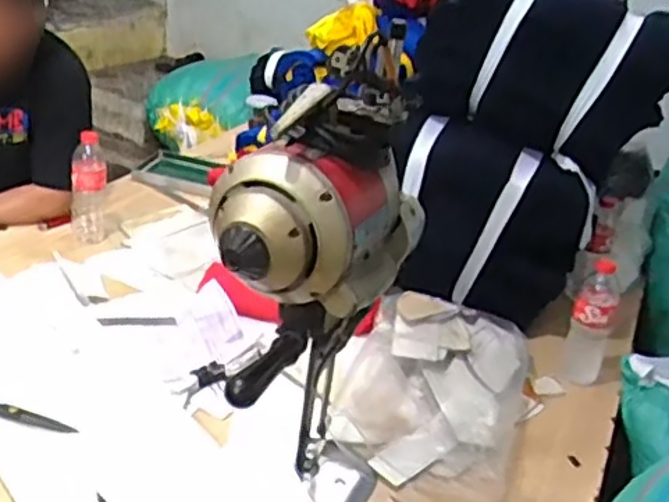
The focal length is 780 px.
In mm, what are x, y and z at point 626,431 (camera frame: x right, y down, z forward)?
(478, 296, 1287)

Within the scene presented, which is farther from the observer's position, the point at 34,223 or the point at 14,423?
the point at 34,223

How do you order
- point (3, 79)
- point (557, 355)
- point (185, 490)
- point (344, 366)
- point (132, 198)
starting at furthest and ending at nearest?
point (132, 198) → point (3, 79) → point (557, 355) → point (344, 366) → point (185, 490)

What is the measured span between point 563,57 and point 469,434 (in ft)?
1.935

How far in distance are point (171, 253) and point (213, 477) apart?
606 mm

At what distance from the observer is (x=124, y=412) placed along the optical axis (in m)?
1.077

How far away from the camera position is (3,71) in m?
1.473

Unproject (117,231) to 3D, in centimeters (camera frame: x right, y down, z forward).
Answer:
(-43.7, -3.9, 156.2)

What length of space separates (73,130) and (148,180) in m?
0.260

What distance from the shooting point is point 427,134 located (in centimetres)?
135.3

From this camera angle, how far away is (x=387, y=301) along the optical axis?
53.17 inches

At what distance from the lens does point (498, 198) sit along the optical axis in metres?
1.297

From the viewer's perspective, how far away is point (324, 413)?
1.080m

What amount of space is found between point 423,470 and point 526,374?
0.978 ft

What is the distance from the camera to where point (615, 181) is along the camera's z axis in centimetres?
152.5

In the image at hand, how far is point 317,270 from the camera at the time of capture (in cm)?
73.7

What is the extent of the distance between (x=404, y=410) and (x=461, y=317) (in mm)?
223

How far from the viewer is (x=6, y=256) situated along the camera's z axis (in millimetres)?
1421

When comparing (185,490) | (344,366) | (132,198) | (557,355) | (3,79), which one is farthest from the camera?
(132,198)

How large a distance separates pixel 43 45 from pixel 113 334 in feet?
2.160

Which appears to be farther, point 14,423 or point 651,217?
point 651,217

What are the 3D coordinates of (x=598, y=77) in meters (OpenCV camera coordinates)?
(0.400, -0.263, 1.198)
